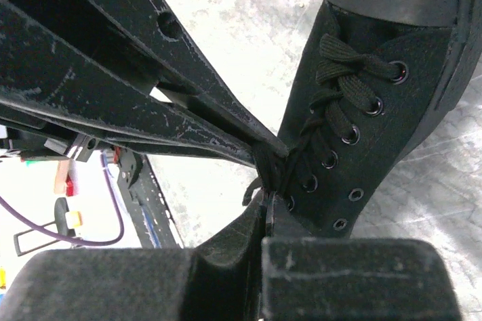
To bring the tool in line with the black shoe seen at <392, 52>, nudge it right.
